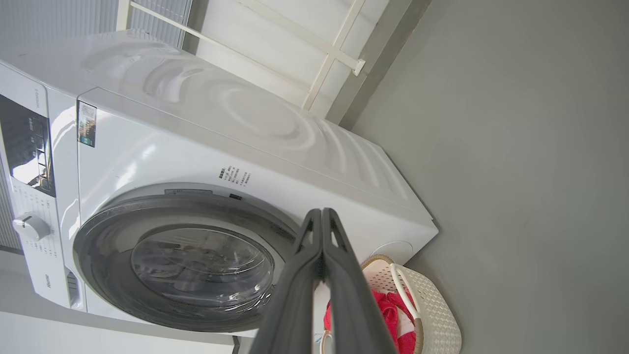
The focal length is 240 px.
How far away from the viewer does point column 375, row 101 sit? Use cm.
111.1
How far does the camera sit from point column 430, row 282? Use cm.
52.4
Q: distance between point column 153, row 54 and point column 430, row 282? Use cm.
82.6
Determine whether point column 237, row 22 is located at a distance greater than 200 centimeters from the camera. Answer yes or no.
No.
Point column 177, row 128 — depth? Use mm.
377
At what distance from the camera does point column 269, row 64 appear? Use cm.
119.5
